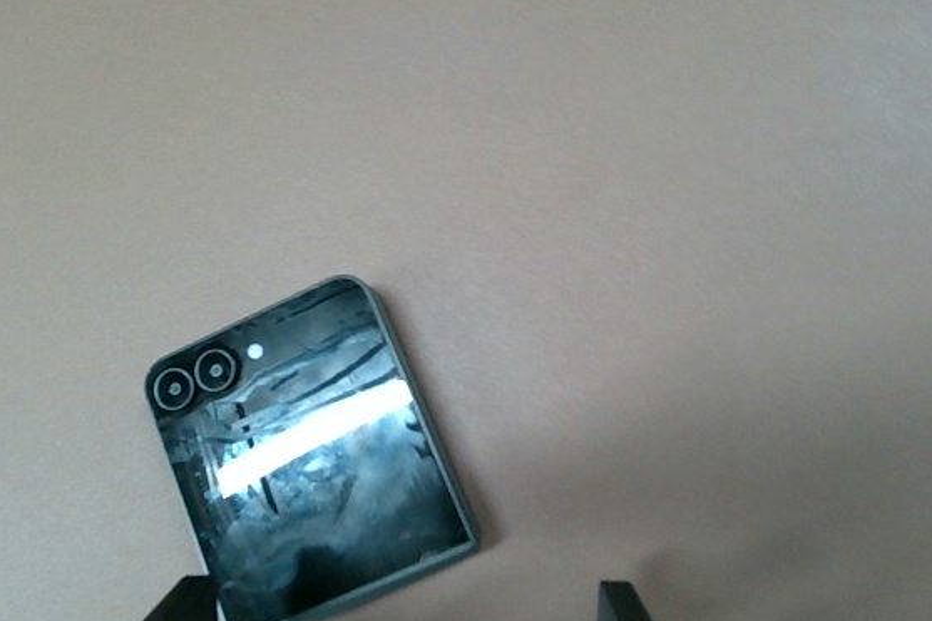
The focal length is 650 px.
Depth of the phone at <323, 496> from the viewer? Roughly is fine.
The estimated depth of the phone at <323, 496> from the camera is 17 centimeters.
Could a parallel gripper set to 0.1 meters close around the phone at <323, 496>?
Yes
